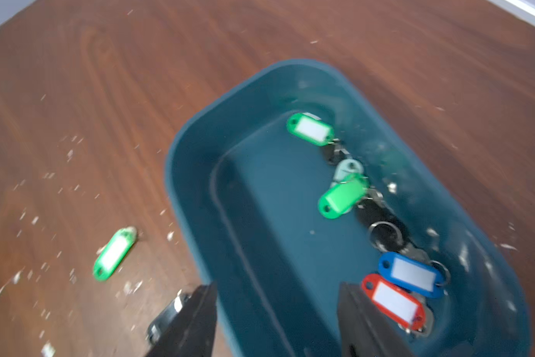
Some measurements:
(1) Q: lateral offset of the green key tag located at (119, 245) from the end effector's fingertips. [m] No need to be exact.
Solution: 0.15 m to the left, roughly.
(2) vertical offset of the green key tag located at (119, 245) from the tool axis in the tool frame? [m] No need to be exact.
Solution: In the gripper's own frame, the vertical correction needed to align with the green key tag located at (119, 245) is 0.10 m down.
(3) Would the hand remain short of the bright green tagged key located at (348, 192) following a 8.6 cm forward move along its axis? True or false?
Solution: true
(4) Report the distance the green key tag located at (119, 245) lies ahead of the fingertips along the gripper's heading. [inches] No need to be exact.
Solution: Estimated 5 in.
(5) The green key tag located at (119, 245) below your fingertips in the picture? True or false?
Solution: False.
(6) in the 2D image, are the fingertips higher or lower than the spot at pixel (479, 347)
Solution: The fingertips are higher in the 2D image.
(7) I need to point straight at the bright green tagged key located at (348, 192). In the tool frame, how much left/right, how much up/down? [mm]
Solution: Shift 74 mm to the right and 47 mm down.
